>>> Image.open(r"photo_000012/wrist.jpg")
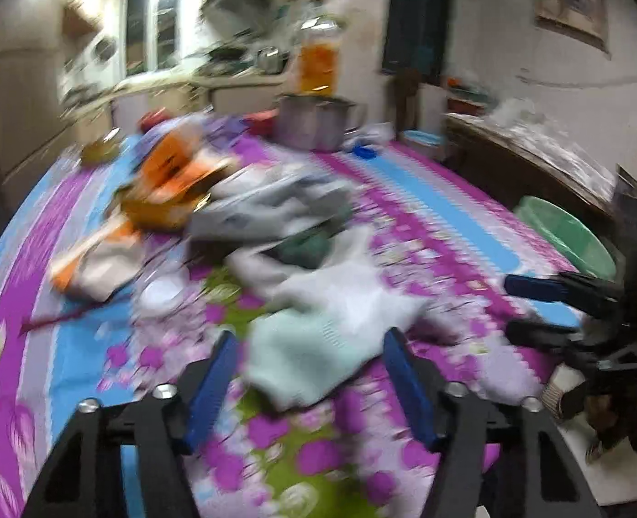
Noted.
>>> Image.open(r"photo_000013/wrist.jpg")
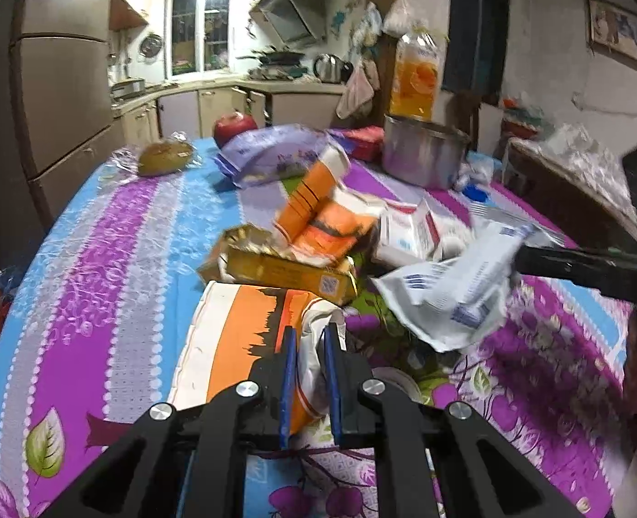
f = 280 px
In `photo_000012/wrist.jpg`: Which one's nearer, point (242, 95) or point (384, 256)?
point (384, 256)
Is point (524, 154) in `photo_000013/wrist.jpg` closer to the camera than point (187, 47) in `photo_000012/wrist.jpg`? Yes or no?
yes
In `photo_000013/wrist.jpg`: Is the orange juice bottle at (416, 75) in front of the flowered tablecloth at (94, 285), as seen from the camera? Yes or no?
no
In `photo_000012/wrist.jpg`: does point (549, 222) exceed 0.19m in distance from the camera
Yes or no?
yes
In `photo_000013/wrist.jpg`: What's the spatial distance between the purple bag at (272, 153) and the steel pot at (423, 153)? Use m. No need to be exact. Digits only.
0.2
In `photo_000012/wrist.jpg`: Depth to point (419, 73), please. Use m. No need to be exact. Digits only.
1.5
